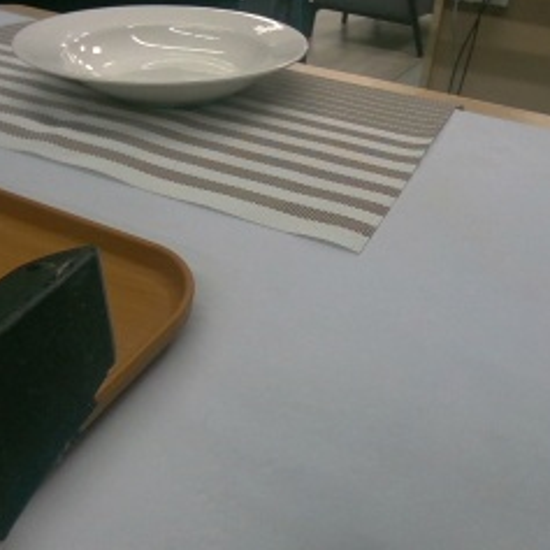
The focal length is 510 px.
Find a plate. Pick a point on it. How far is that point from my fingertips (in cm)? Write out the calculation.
Where the fingertips would meet: at (364, 300), depth ≈ 11.2 cm
Plate: at (156, 47), depth ≈ 43.3 cm
Ahead = object depth - fingertip depth = 43.3 - 11.2 = 32.1 cm
Right of the fingertips ≈ -15.3 cm
Down from the fingertips ≈ -19.9 cm
Total distance = √(ahead² + right² + down²) = √(32.1² + (-15.3)² + (-19.9)²) = 40.7 cm
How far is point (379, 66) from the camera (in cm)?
292.0
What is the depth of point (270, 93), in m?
0.40
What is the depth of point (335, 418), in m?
0.16
